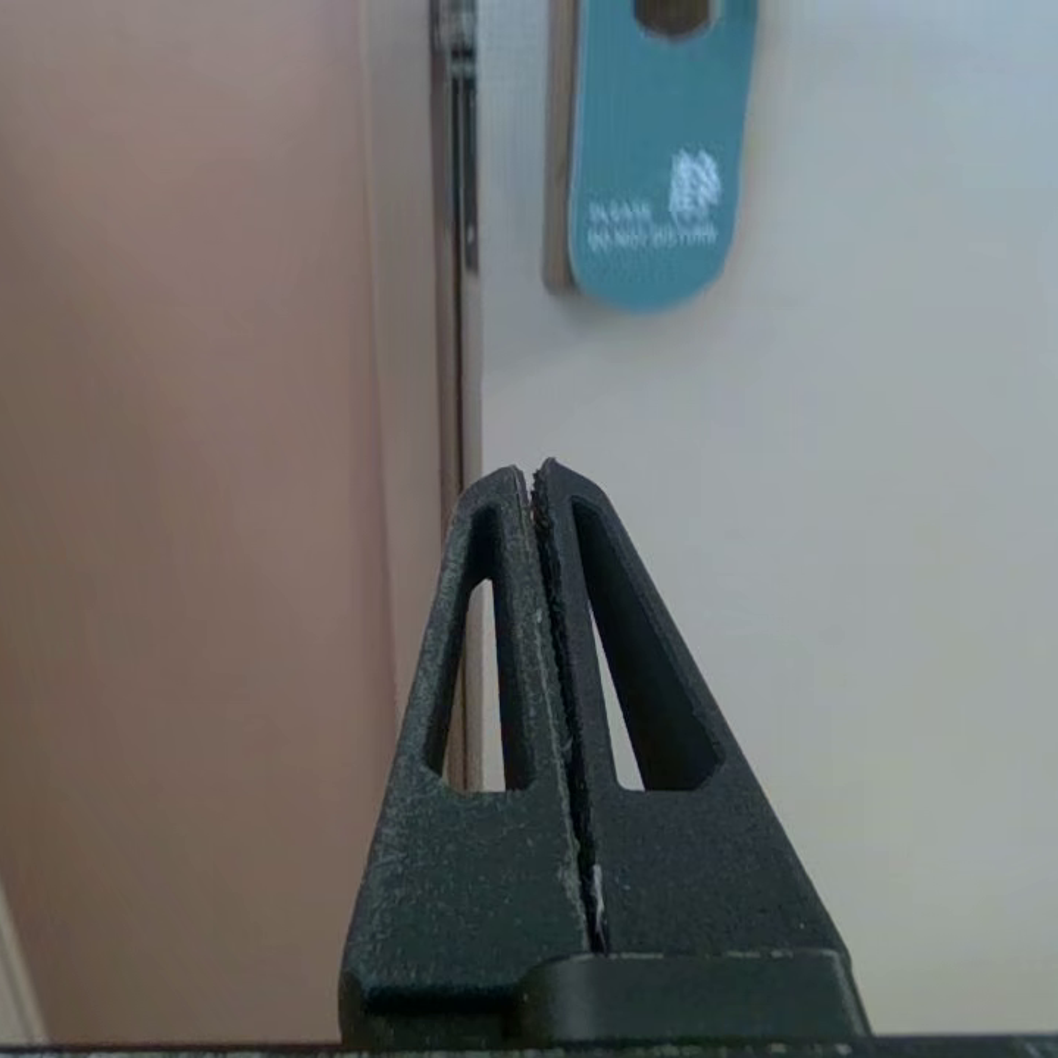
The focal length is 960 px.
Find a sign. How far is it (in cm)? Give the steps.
Pixel: (654, 162)
Opposite edges: (545, 152), (742, 157)
Span in the image = √((742 − 545)² + (157 − 152)²) = 197 px
True span ≈ 9.2 cm
Distance = focal length × true span ÷ span in the image = 960 × 9.2 ÷ 197 = 44.8 cm
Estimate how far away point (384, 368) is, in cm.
52.4
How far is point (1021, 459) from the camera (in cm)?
62.5
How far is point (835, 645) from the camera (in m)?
0.66
